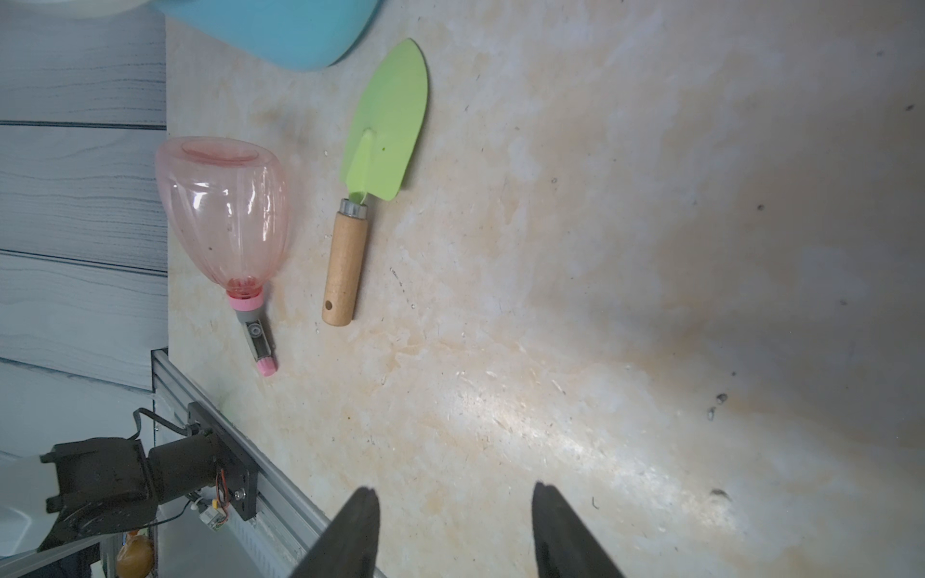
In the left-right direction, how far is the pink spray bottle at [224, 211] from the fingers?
Best guess: 0.173 m left.
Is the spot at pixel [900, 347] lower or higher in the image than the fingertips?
The spot at pixel [900, 347] is higher in the image.
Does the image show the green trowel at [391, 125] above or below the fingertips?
The green trowel at [391, 125] appears above the fingertips in the image.
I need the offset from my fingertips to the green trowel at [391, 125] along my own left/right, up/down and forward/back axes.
Should be 0.044 m left, 0.092 m up and 0.172 m forward.
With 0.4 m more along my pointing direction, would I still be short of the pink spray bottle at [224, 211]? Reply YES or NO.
NO
